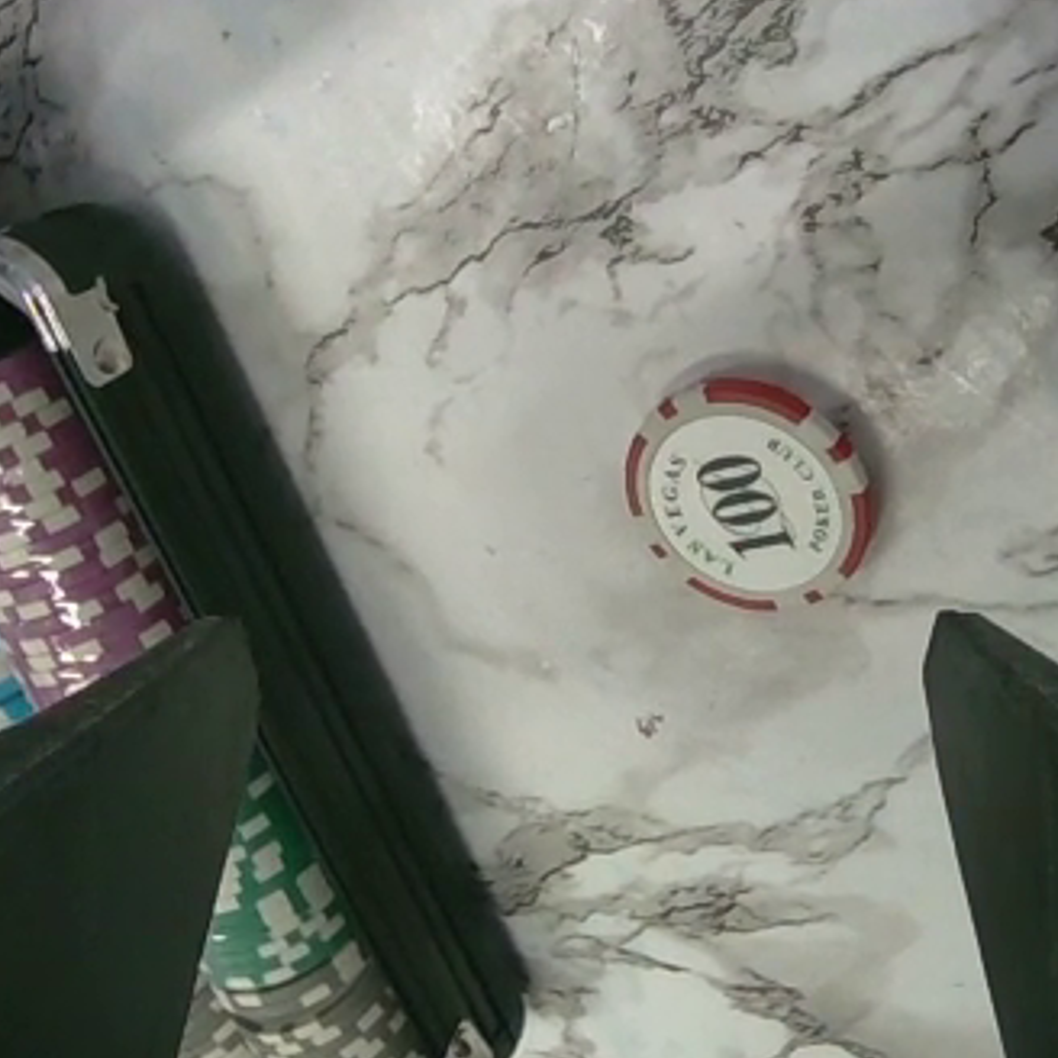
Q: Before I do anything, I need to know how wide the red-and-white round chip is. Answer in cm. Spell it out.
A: four centimetres
